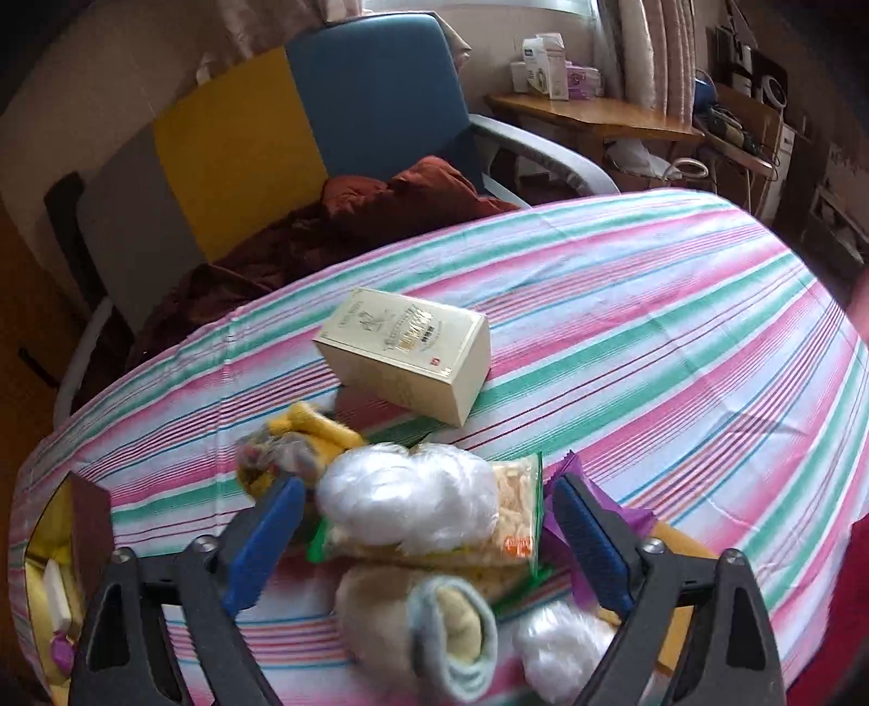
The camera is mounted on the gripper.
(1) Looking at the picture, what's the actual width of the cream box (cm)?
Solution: 6.9
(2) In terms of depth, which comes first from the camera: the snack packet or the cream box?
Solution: snack packet
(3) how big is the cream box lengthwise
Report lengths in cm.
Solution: 10.8
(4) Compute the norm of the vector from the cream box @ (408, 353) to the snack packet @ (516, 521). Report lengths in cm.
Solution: 10.3
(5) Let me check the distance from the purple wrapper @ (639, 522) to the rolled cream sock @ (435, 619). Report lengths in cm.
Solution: 10.9
